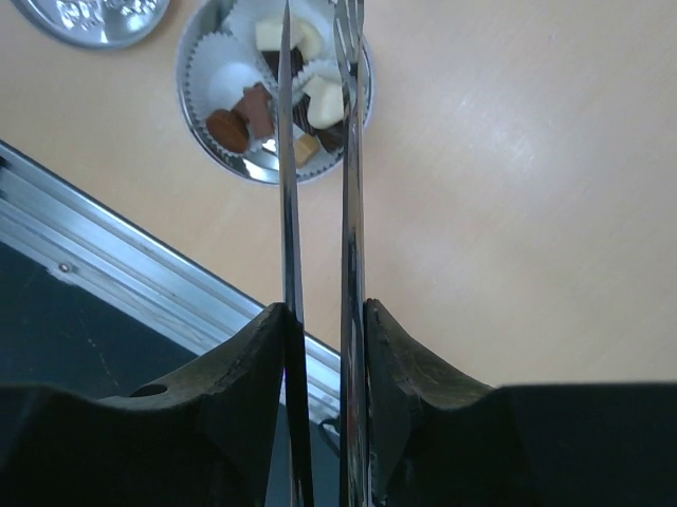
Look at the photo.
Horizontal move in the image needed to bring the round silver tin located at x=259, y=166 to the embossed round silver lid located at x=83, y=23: left.
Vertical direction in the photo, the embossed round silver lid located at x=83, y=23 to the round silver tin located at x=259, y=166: down.
